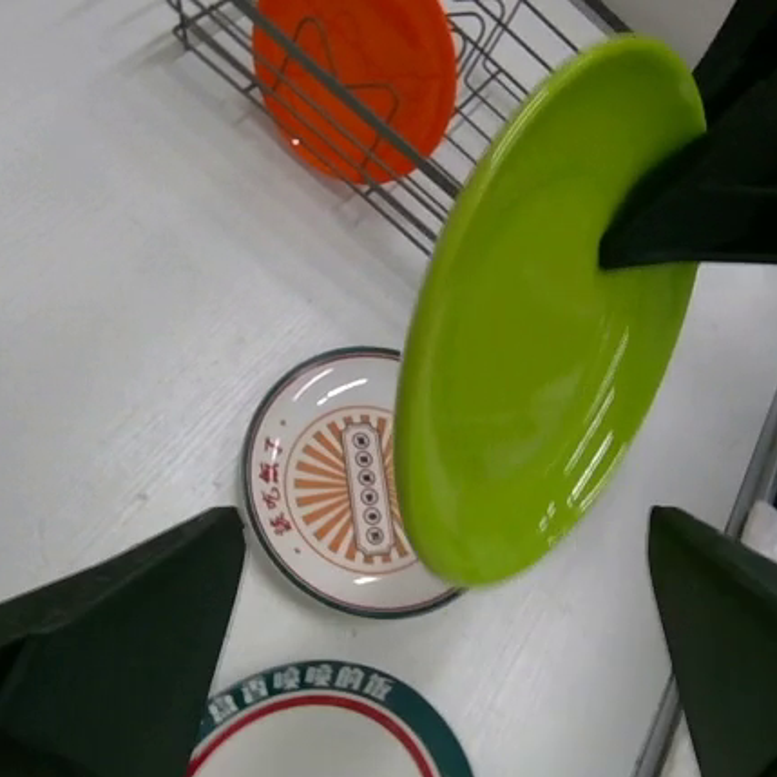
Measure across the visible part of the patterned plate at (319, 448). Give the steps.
Actual span ~ 16.7 cm
Edge pixels: (306, 363), (369, 616)
Span in pixels = sqrt((369 - 306)**2 + (616 - 363)**2) = 261 px
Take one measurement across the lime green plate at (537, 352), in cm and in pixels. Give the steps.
Actual span ~ 13.4 cm
Edge pixels: (452, 580), (648, 40)
Span in pixels = sqrt((648 - 452)**2 + (580 - 40)**2) = 574 px
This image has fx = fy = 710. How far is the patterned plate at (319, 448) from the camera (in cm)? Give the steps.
Depth = focal length * actual span / span in pixels = 710 * 16.7 / 261 = 45.4 cm
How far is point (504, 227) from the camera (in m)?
0.17
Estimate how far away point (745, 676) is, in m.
0.10
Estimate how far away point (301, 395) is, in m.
0.46
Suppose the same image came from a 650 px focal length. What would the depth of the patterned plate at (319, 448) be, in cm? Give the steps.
Depth = focal length * actual span / span in pixels = 650 * 16.7 / 261 = 41.6 cm
